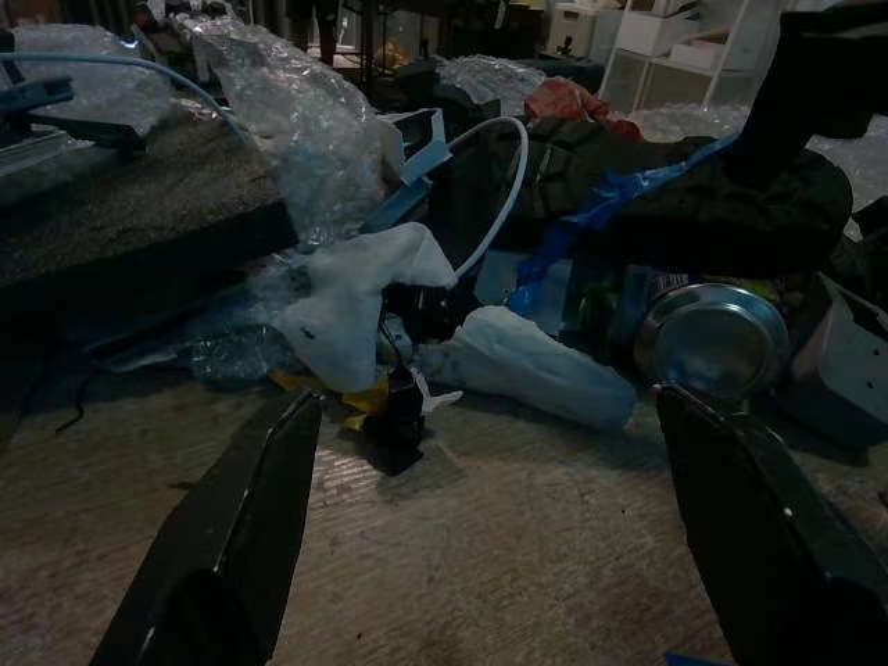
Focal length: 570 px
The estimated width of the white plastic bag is 3.1 centimeters.
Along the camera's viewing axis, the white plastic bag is 22.6 centimeters out.
